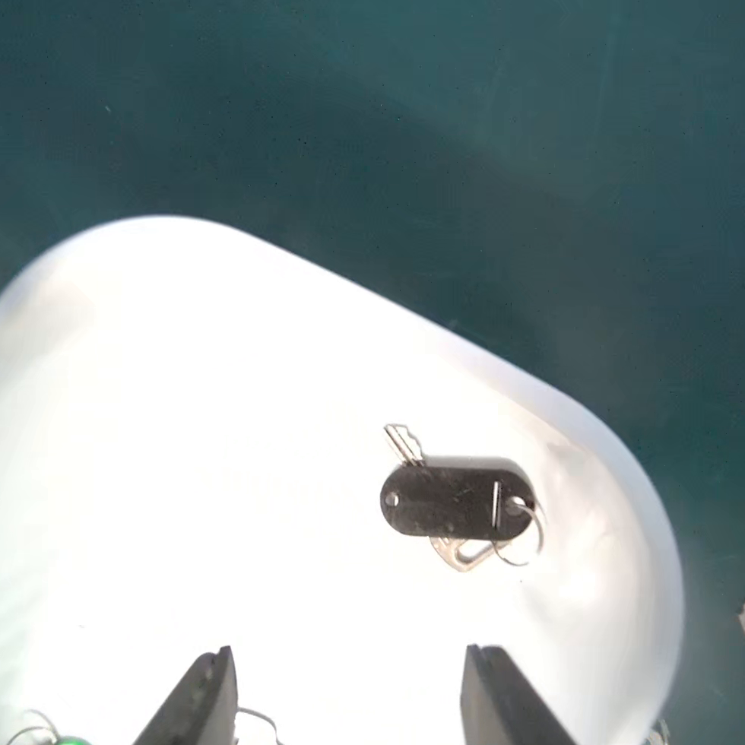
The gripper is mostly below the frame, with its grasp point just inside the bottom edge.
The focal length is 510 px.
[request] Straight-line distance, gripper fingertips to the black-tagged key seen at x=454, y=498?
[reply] around 8.0 cm
